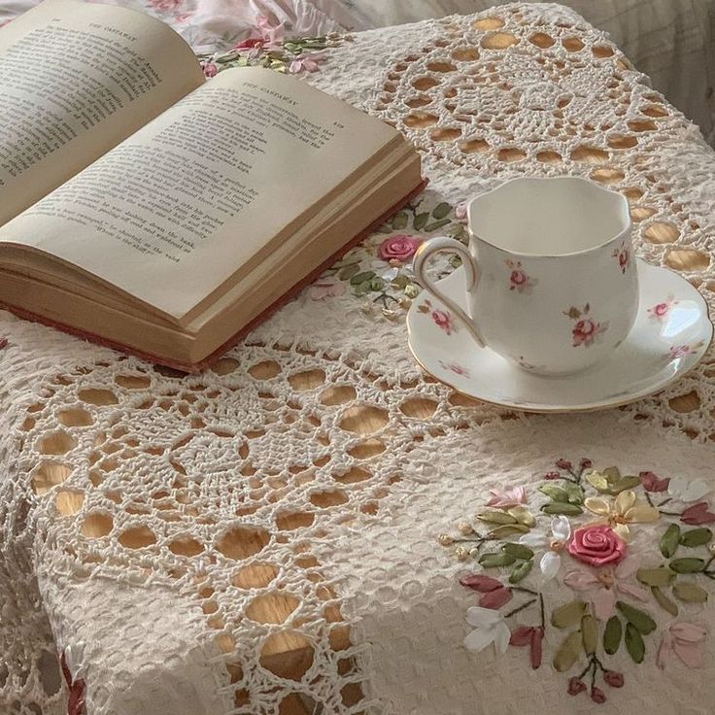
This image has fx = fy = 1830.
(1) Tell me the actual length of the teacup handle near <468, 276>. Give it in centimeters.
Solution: I make the teacup handle near <468, 276> about 5.4 centimeters.
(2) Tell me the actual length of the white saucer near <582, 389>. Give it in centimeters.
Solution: I make the white saucer near <582, 389> about 13.3 centimeters.
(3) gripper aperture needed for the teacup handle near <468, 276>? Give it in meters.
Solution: Around 0.026 meters across.
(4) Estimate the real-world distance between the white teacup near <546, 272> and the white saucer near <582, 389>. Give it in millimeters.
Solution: About 58 millimeters, straight-line.
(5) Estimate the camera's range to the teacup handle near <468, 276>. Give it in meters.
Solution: Estimated at 0.819 meters.
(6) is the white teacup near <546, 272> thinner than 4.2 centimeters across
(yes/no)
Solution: no
